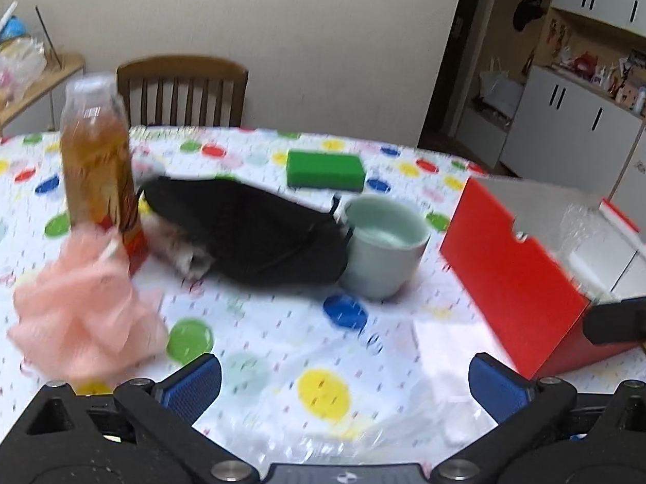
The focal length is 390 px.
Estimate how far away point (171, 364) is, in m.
0.261
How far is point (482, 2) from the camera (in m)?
2.359
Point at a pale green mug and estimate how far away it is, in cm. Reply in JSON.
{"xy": [383, 252], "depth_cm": 31.4}
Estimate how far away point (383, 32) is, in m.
1.131
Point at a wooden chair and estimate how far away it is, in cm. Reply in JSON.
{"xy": [184, 68], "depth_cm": 99.5}
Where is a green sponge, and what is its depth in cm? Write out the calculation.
Pixel: (325, 170)
Endpoints: (285, 169), (366, 174)
Apparent size = sqrt((366 - 285)^2 + (174 - 169)^2) = 81 px
Real size ≈ 10.7 cm
Depth = focal length * real size / apparent size = 390 * 10.7 / 81 = 51.5 cm
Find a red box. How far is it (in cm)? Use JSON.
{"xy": [520, 277], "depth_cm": 32.2}
